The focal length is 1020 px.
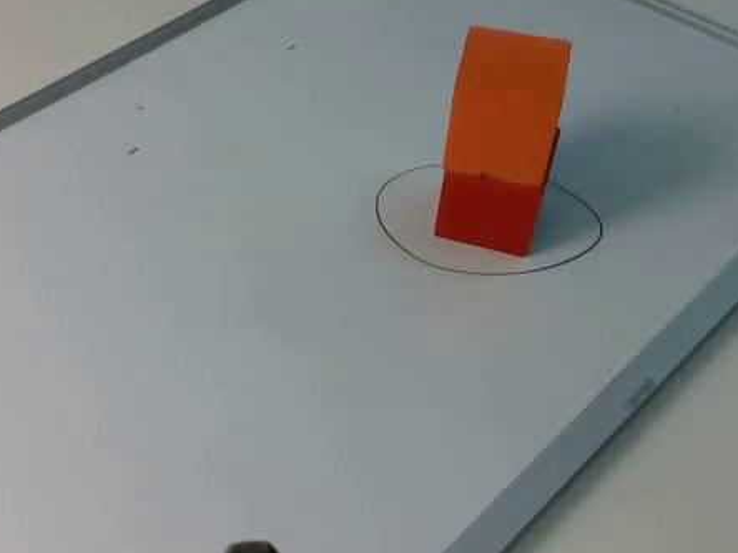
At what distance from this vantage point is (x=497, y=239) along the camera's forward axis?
1.753 ft

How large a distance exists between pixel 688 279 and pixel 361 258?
0.168 metres

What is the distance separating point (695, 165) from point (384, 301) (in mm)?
210

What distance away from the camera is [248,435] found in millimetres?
456

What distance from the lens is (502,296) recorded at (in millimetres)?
520

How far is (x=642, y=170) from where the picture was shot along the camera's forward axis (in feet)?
1.944

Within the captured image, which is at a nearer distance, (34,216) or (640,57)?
(34,216)

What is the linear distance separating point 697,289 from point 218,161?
27.0 centimetres

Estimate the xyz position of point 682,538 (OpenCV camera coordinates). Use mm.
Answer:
(131, 110, 432)

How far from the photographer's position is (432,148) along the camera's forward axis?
601 mm

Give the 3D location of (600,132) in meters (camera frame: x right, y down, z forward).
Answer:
(0.137, -0.085, 0.616)

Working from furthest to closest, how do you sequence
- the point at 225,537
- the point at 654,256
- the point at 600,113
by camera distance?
the point at 600,113
the point at 654,256
the point at 225,537

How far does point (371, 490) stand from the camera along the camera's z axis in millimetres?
439

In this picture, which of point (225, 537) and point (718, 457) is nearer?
point (225, 537)

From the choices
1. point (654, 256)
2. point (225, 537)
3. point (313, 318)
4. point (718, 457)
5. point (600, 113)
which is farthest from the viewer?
point (600, 113)

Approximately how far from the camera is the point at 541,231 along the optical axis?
0.554 meters

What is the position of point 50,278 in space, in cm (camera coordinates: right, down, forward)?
(-16.4, 0.1, 52.1)

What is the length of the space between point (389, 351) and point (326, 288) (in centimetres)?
5.2

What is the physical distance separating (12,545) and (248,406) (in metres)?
0.118

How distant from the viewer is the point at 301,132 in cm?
61.0

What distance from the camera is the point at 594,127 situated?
2.032 feet

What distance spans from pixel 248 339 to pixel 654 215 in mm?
235

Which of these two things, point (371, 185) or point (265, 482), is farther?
point (371, 185)
